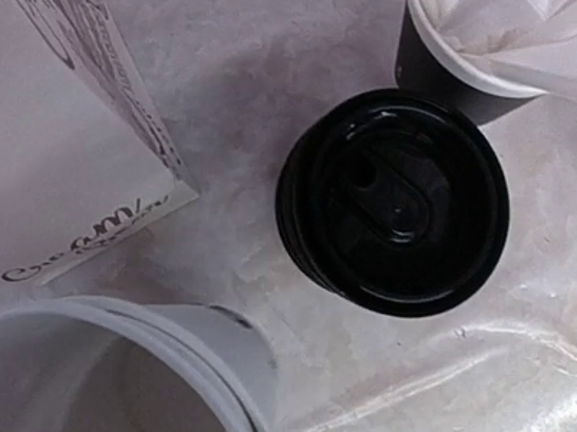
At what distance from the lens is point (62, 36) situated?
12.5 centimetres

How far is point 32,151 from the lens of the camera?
5.11 inches

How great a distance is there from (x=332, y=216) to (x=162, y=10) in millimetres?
184

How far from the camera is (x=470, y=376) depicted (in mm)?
263

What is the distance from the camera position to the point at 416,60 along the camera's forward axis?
211 millimetres

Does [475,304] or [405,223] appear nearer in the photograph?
[405,223]

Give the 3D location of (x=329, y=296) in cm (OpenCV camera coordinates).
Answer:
(2.2, 4.3, 27.0)

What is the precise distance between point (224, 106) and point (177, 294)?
11.0 centimetres

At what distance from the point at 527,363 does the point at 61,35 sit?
27.8 centimetres

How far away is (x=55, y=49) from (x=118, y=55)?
185 mm

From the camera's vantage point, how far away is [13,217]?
0.532 feet

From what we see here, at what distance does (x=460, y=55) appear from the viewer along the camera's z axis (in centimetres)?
17.3

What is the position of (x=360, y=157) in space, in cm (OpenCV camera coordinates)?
(3.0, -2.4, 20.5)

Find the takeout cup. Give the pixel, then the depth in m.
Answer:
(76, 424), 0.144 m

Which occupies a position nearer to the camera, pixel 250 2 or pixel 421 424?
pixel 421 424

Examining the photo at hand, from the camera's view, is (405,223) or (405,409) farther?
(405,409)

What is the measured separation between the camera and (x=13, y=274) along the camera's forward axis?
8.57 inches

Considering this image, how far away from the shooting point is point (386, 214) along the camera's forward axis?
206 mm
